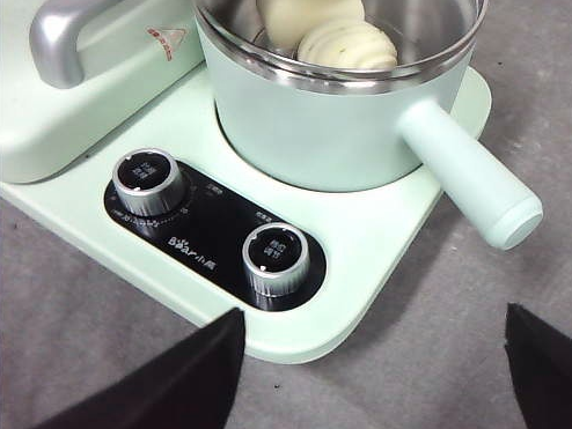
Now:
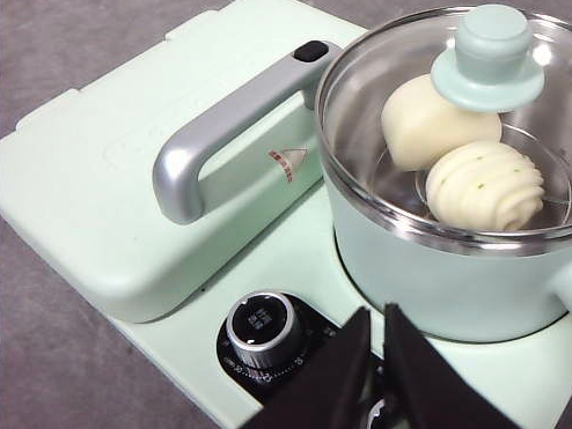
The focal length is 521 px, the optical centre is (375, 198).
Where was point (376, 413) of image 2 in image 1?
[254, 237]
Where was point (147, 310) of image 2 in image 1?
[29, 171]
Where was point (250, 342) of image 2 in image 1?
[136, 189]
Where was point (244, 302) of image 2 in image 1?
[129, 158]
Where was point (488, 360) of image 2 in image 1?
[351, 204]
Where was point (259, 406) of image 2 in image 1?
[149, 245]
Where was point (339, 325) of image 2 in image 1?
[221, 182]
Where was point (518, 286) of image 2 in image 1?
[370, 126]
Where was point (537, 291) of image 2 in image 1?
[388, 134]
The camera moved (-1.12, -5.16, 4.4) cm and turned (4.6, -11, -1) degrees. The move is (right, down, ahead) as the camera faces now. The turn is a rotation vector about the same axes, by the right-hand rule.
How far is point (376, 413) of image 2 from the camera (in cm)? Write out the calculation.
In image 1: (254, 237)
Lens distortion: small
Corrected for the turn = (254, 237) rotated by (-4.6, 11, 1) degrees = (355, 277)
Disparity in y = 277 - 413 = -136 px
Pixels from centre = 277 - 198 = 79 px
Depth = (focal length * move down - pixels from centre * move ahead) / disparity = (521 * (-5.16) - 79 * 4.4) / (-136) = (-2688.36 - 347.6) / (-136) = -3035.96 / (-136) = 22.3 cm
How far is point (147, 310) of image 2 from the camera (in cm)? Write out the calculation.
In image 1: (29, 171)
Lens distortion: small
Corrected for the turn = (29, 171) rotated by (-4.6, 11, 1) degrees = (159, 209)
Disparity in y = 209 - 310 = -101 px
Pixels from centre = 209 - 198 = 11 px
Depth = (focal length * move down - pixels from centre * move ahead) / disparity = (521 * (-5.16) - 11 * 4.4) / (-101) = (-2688.36 - 48.4) / (-101) = -2736.76 / (-101) = 27.1 cm
